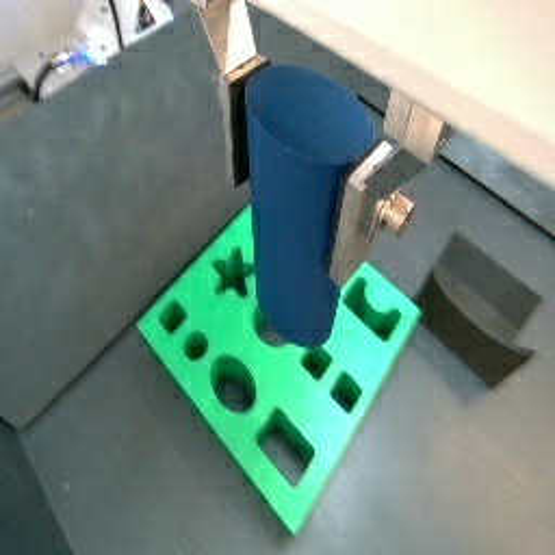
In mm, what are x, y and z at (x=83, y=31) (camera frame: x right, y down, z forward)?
(-388, -386, 695)

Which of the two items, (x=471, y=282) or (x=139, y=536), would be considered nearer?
(x=139, y=536)

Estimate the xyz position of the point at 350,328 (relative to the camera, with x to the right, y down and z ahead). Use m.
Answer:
(0.089, 0.041, 0.381)

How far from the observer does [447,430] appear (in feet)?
1.26

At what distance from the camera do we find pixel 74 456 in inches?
14.39

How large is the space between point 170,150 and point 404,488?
16.04 inches

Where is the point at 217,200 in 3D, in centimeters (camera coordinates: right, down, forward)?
(-7.7, -8.7, 49.5)

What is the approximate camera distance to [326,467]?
12.57 inches

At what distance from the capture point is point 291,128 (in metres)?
0.13

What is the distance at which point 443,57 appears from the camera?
0.07m

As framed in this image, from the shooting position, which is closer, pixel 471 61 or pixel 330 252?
pixel 471 61

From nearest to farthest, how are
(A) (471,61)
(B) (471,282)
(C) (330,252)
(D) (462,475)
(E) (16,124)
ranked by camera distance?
(A) (471,61) → (C) (330,252) → (E) (16,124) → (D) (462,475) → (B) (471,282)

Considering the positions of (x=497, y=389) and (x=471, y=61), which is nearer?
(x=471, y=61)

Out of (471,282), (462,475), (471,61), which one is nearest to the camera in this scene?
(471,61)

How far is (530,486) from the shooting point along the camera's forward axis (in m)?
0.36

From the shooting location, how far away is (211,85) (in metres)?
0.45

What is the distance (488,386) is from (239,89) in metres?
0.41

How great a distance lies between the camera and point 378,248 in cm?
49.1

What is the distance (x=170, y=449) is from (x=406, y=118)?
13.99 inches

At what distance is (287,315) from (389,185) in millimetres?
84

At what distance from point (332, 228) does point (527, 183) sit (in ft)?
1.86

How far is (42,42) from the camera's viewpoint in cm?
69.3

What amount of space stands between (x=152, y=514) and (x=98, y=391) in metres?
0.13
